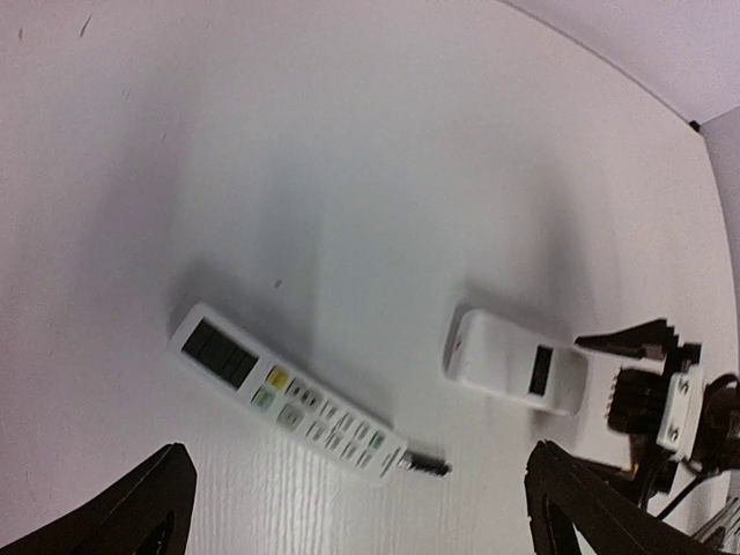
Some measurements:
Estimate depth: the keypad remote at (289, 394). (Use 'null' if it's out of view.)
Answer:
206 millimeters.
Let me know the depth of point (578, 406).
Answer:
275 millimeters.
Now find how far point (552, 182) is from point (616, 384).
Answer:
226 millimeters.
